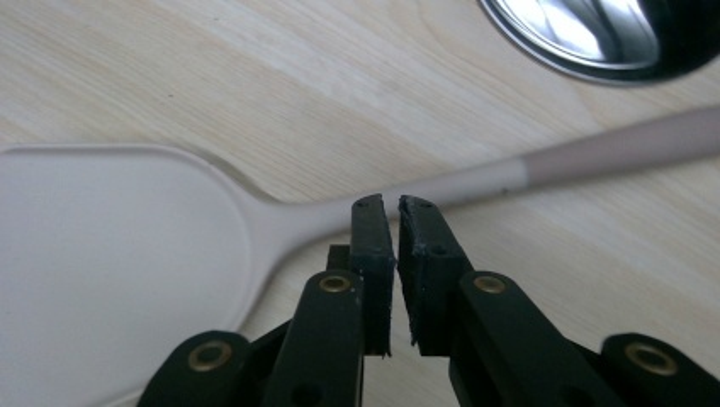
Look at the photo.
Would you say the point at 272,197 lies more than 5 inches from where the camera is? yes
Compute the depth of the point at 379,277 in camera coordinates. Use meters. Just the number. 0.075
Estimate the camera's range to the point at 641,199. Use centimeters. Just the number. 16.6
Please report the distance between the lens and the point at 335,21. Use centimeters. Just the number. 17.7
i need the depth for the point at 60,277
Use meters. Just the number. 0.157
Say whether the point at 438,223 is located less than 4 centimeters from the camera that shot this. no
